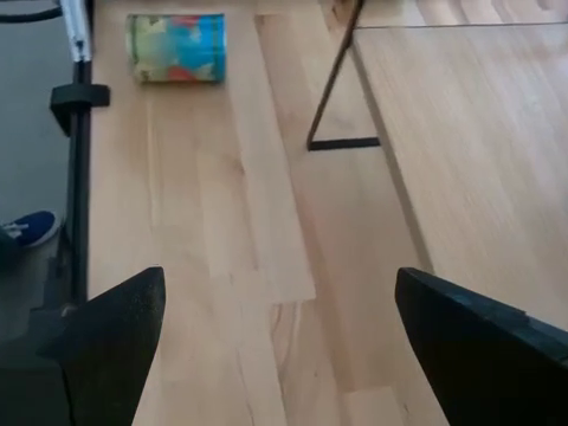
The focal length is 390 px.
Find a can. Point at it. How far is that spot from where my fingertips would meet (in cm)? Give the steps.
Where the fingertips would meet: at (287, 281), depth ≈ 10.9 cm
Can: at (175, 42), depth ≈ 39.6 cm
Ahead = object depth − fingertip depth = 39.6 − 10.9 = 28.7 cm
Right of the fingertips ≈ -8.8 cm
Down from the fingertips ≈ -19.8 cm
Distance = √(ahead² + right² + down²) = √(28.7² + (-8.8)² + (-19.8)²) = 36.0 cm
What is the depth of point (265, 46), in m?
0.47
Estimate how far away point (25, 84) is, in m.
1.47
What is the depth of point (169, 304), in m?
0.33
